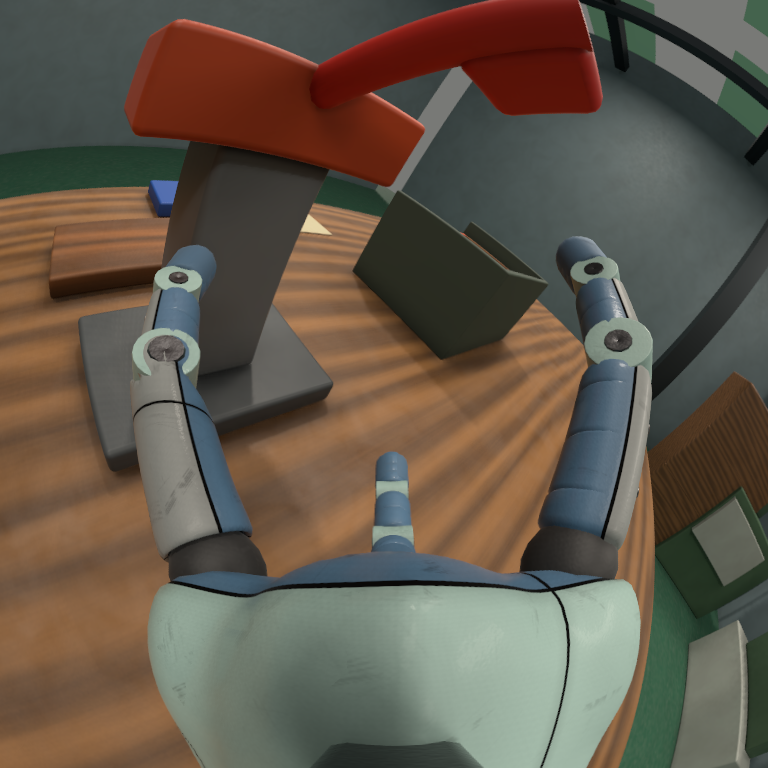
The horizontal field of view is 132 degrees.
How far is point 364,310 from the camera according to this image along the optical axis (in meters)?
0.466

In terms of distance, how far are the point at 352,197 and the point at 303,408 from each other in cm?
549.6

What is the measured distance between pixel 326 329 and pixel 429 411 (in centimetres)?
15.5

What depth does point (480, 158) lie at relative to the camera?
4.765 m

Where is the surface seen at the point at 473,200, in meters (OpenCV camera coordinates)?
(1.573, -3.225, 5.094)

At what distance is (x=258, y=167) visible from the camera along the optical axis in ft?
0.434

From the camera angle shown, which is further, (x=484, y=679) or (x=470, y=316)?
(x=470, y=316)

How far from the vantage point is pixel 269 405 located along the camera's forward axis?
24.4 cm

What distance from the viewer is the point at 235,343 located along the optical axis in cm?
22.3

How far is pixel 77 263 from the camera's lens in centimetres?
21.6

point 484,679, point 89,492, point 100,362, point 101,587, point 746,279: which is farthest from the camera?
point 746,279

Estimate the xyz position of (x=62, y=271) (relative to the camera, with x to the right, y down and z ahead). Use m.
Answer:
(-0.309, -0.108, 0.199)

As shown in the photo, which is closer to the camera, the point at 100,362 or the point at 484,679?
the point at 484,679

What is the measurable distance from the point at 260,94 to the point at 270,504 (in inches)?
9.35

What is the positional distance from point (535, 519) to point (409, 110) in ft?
23.985

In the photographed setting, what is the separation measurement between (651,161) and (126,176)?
22.021ft

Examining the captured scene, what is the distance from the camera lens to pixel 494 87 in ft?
0.280

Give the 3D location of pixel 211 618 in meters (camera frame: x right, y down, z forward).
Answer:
(-0.023, 0.031, 0.032)

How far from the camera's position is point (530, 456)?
0.423m

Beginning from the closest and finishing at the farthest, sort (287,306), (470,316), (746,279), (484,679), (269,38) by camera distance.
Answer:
(484,679)
(287,306)
(470,316)
(746,279)
(269,38)

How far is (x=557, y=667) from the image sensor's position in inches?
0.95

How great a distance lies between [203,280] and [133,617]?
18.3 centimetres
